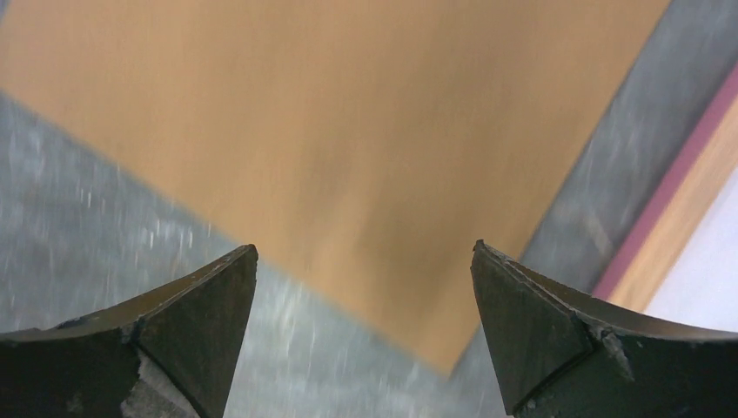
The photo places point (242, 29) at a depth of 0.241 m.
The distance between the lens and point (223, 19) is 0.245 m.
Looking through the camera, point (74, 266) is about 0.271 m away.
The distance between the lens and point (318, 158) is 0.228 m.
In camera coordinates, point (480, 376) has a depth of 0.207 m.
